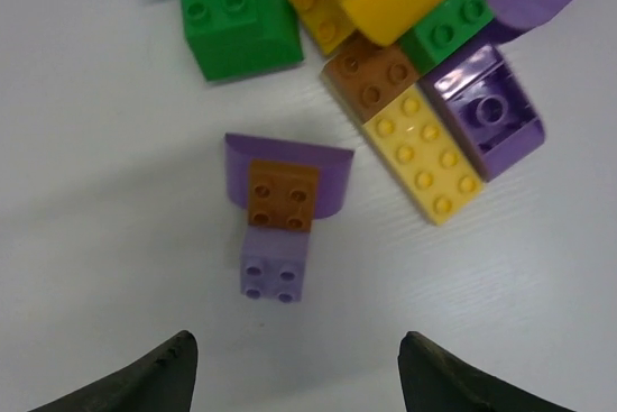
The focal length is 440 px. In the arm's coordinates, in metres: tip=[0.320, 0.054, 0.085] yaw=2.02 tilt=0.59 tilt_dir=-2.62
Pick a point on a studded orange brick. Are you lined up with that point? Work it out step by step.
Studded orange brick: pixel (283, 189)
Going straight down, the gripper lands at: (299, 286)
Offset right in the picture ~ -0.007 m
Offset up in the picture ~ 0.047 m
Picture right, in the arm's axes = (cos(yaw), sin(yaw)) = (cos(2.02), sin(2.02)) = (-0.434, 0.901)
Picture up, in the arm's axes = (-sin(yaw), cos(yaw)) = (-0.901, -0.434)
Move = offset right * picture right + offset up * picture up = -0.007 * (-0.434, 0.901) + 0.047 * (-0.901, -0.434) = (-0.039, -0.027) m
Target = tip + move = (0.320, 0.054) + (-0.039, -0.027) = (0.281, 0.027) m
Distance to move = sqrt((-0.039)**2 + (-0.027)**2) = 0.047 m
Lined up (within 0.02 m)? 0.047 >= 0.02, so no
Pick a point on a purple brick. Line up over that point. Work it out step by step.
Purple brick: pixel (273, 257)
Going straight down, the gripper lands at: (299, 286)
Offset right in the picture ~ -0.012 m
Offset up in the picture ~ 0.016 m
Picture right, in the arm's axes = (cos(yaw), sin(yaw)) = (cos(2.02), sin(2.02)) = (-0.434, 0.901)
Picture up, in the arm's axes = (-sin(yaw), cos(yaw)) = (-0.901, -0.434)
Move = offset right * picture right + offset up * picture up = -0.012 * (-0.434, 0.901) + 0.016 * (-0.901, -0.434) = (-0.009, -0.018) m
Target = tip + move = (0.320, 0.054) + (-0.009, -0.018) = (0.311, 0.036) m
Distance to move = sqrt((-0.009)**2 + (-0.018)**2) = 0.02012 m
Lined up before the move (within 0.02 m)? 0.02012 >= 0.02, so no
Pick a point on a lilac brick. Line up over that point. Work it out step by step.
Lilac brick: pixel (478, 94)
Going straight down, the gripper lands at: (299, 286)
Offset right in the picture ~ 0.081 m
Offset up in the picture ~ 0.087 m
Picture right, in the arm's axes = (cos(yaw), sin(yaw)) = (cos(2.02), sin(2.02)) = (-0.434, 0.901)
Picture up, in the arm's axes = (-sin(yaw), cos(yaw)) = (-0.901, -0.434)
Move = offset right * picture right + offset up * picture up = 0.081 * (-0.434, 0.901) + 0.087 * (-0.901, -0.434) = (-0.114, 0.035) m
Target = tip + move = (0.320, 0.054) + (-0.114, 0.035) = (0.206, 0.089) m
Distance to move = sqrt((-0.114)**2 + 0.035**2) = 0.119 m
Lined up before the move (within 0.02 m)? 0.119 >= 0.02, so no
